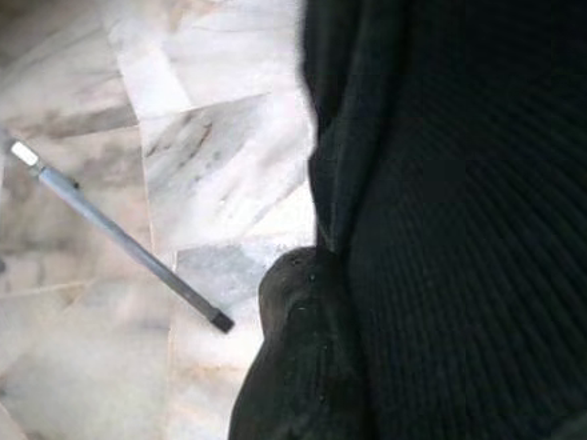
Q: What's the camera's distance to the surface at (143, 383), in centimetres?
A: 79.9 cm
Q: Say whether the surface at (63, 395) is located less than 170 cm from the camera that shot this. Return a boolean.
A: true
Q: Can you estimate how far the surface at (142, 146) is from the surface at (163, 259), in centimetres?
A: 25.7 cm
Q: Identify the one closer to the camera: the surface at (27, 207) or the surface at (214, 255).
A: the surface at (214, 255)
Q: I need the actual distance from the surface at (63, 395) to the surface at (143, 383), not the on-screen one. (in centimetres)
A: 13.0 cm
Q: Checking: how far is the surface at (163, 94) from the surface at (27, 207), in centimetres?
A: 33.8 cm
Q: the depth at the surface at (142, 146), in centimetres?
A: 103.0 cm
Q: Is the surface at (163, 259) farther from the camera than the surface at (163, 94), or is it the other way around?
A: the surface at (163, 94)
